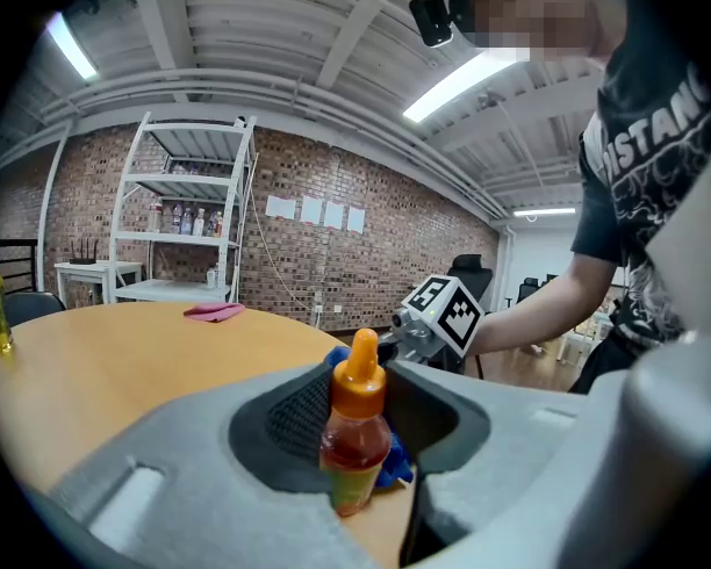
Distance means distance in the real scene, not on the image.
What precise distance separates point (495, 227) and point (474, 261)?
327.6 cm

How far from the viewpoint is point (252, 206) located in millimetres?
1533

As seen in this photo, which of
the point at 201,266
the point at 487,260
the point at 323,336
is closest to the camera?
the point at 323,336

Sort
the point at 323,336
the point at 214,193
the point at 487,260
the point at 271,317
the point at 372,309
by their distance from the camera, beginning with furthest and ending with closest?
1. the point at 487,260
2. the point at 372,309
3. the point at 214,193
4. the point at 271,317
5. the point at 323,336

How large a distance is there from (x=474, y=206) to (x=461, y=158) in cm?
127.1

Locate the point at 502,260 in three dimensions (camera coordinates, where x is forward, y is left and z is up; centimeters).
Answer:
(361.3, -369.6, 58.3)

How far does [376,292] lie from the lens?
237.3cm

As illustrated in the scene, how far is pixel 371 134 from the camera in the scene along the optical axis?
1.671m

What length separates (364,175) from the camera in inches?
79.19

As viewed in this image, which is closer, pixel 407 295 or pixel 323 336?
pixel 323 336

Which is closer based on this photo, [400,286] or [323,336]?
[323,336]

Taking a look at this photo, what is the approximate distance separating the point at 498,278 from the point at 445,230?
7.722ft

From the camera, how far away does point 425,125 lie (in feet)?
5.775

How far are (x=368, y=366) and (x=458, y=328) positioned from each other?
12.8cm

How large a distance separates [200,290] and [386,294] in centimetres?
212.3

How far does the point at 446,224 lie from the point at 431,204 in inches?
19.53

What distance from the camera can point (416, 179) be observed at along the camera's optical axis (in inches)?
93.08

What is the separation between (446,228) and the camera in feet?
9.249

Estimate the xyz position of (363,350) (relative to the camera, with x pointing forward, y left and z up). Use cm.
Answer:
(8.8, -0.4, -3.4)

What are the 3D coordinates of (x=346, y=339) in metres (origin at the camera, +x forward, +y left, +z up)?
(2.192, 0.113, -0.708)

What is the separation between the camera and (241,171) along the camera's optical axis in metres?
1.051

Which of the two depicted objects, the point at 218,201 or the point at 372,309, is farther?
the point at 372,309

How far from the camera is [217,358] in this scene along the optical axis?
0.294 m
